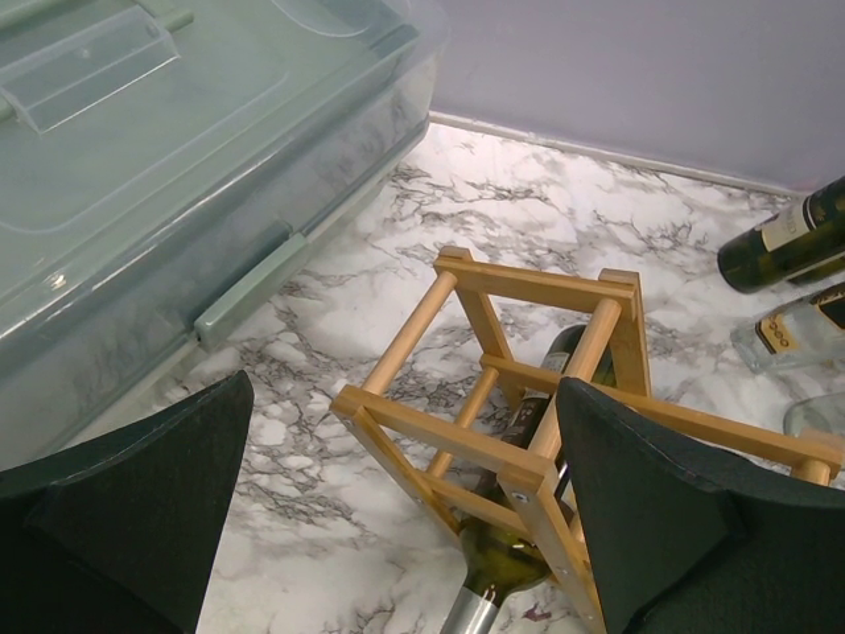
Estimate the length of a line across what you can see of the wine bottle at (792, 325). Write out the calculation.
Real size ≈ 7.0 cm
Endpoints: (785, 304), (806, 364)
Size in pixels = √((806 − 785)² + (364 − 304)²) = 64 px
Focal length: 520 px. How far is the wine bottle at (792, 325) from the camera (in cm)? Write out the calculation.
Depth = focal length × real size ÷ size in pixels = 520 × 7.0 ÷ 64 = 56.9 cm
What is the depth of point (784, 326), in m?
0.58
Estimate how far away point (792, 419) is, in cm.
59.6
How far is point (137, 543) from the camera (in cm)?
9.2
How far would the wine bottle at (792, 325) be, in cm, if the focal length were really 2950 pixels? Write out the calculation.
Depth = focal length × real size ÷ size in pixels = 2950 × 7.0 ÷ 64 = 322.7 cm
